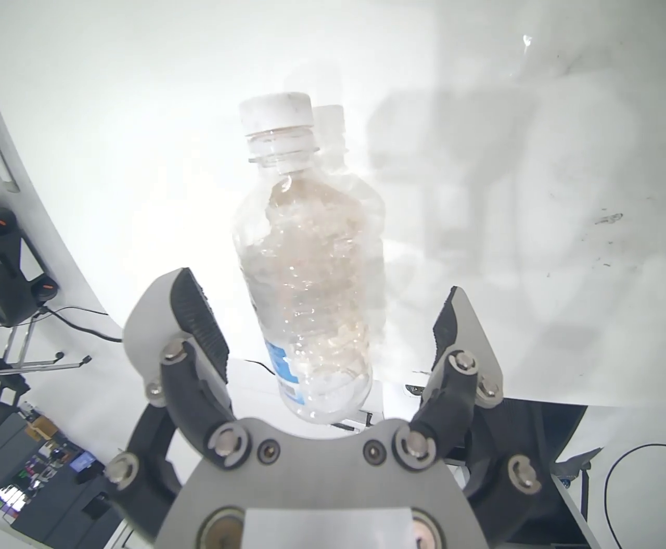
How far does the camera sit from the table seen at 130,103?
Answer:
I'd say 162 mm.
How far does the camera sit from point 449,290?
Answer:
I'd say 163 mm.
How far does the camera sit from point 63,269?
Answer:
I'd say 1244 mm.
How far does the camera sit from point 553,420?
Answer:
I'd say 535 mm.
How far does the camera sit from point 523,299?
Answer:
I'd say 151 mm.
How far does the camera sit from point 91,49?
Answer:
I'd say 149 mm.
